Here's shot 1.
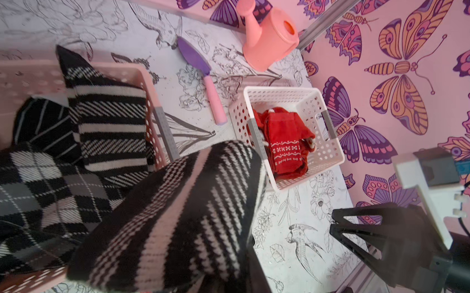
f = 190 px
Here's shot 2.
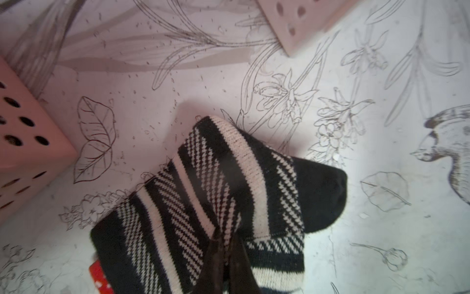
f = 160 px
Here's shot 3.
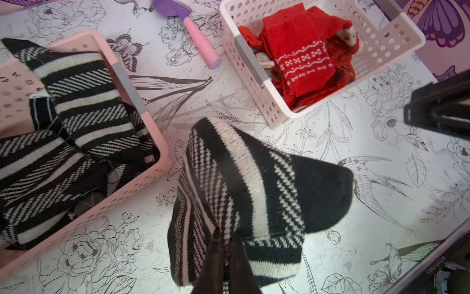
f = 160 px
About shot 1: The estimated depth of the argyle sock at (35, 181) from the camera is 20.6 cm.
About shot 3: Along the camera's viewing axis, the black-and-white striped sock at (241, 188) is 8.4 cm out.
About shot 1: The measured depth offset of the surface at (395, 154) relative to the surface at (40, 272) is 37.5 cm.
